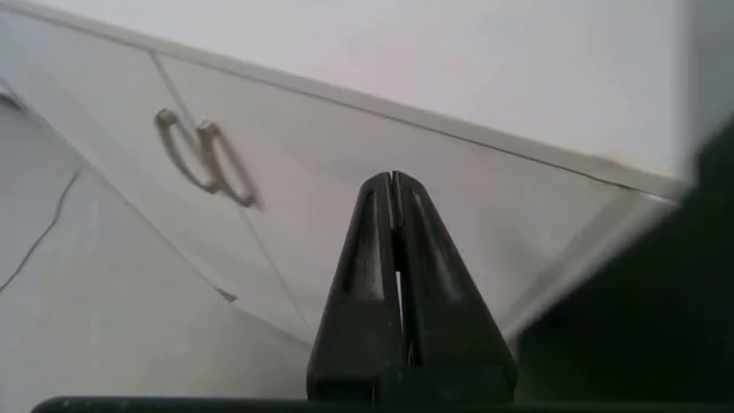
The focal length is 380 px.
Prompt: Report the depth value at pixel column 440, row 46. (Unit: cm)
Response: about 25 cm

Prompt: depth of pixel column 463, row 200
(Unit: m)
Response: about 0.26 m

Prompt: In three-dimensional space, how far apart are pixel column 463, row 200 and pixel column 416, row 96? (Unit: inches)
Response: about 3 in

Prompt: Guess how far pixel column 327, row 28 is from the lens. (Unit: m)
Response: about 0.27 m

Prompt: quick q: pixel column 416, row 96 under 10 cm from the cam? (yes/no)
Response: no

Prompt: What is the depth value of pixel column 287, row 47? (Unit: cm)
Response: about 26 cm

